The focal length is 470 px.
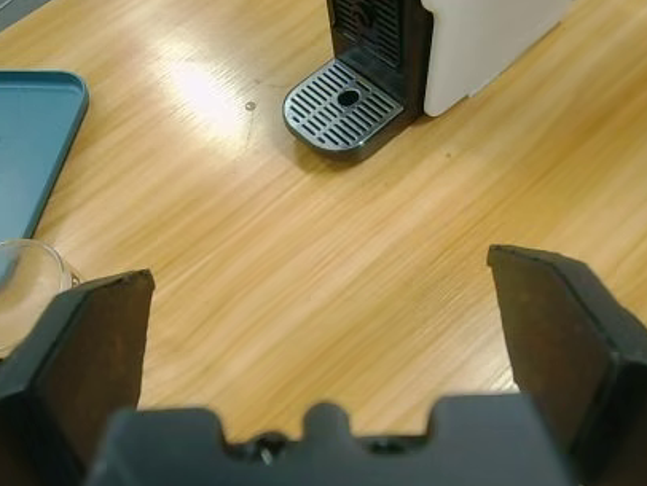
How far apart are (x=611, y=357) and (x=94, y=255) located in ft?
1.248

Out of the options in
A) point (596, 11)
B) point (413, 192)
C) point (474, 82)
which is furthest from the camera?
point (596, 11)

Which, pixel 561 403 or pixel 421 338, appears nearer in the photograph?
pixel 561 403

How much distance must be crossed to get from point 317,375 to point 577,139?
0.279 metres

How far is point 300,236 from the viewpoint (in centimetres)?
37.1

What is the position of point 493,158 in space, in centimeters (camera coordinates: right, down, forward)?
(13.5, -6.6, 39.0)

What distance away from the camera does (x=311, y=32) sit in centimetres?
48.4

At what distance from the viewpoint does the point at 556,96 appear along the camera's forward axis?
41.7 cm

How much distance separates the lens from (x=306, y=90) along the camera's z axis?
41.3 cm

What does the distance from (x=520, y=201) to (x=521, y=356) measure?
0.283 meters

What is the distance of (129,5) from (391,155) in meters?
0.337

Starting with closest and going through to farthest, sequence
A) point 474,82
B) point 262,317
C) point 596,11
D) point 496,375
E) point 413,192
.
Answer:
1. point 496,375
2. point 262,317
3. point 413,192
4. point 474,82
5. point 596,11

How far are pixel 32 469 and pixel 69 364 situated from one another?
0.019m

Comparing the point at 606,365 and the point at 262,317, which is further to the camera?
the point at 262,317

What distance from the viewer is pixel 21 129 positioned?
17.81 inches

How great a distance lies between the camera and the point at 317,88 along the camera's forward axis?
0.414 meters

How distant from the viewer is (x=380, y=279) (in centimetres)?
34.6

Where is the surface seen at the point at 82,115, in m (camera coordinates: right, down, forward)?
(-0.220, -0.115, 0.450)

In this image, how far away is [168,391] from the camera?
318mm

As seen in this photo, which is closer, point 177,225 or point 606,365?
point 606,365

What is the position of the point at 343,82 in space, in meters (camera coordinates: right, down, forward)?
(0.016, -0.132, 0.414)

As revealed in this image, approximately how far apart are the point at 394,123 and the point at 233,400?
9.75 inches

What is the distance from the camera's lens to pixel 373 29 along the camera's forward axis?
362mm
